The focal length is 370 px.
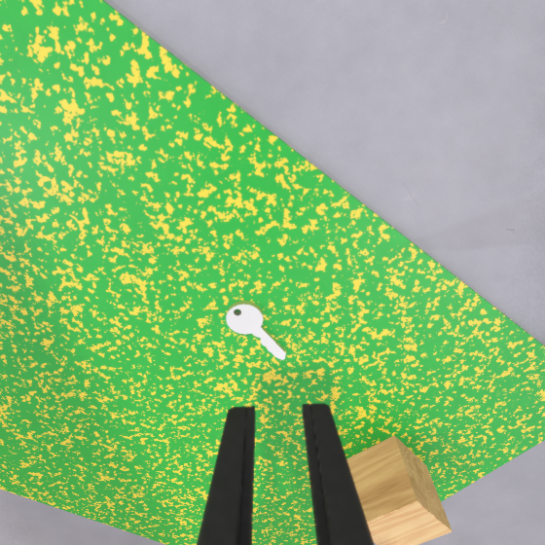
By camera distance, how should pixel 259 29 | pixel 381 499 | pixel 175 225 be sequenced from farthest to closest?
pixel 381 499, pixel 175 225, pixel 259 29

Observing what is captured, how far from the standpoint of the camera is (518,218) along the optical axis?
167 millimetres

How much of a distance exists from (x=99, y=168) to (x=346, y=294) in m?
0.124

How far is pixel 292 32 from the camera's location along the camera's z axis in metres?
0.132

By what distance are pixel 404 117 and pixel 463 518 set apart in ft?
1.007

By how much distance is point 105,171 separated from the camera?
0.501 feet

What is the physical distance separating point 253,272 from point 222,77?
8.3cm

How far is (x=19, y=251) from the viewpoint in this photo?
17.0 centimetres

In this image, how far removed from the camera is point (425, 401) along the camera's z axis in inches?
8.71

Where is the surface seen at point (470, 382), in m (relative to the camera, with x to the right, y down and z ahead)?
(0.114, 0.064, 0.214)

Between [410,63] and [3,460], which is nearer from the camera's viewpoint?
[410,63]

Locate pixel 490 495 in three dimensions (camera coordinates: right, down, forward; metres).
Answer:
(0.162, 0.166, 0.275)

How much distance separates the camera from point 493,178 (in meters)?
0.158

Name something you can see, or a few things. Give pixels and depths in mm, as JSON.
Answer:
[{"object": "cube", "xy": [397, 494], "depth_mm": 209}, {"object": "key", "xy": [252, 325], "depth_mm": 188}]

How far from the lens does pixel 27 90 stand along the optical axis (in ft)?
0.453

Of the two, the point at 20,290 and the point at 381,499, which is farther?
the point at 381,499

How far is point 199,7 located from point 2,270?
0.474 ft

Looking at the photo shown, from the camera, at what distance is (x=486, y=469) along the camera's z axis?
25.5cm
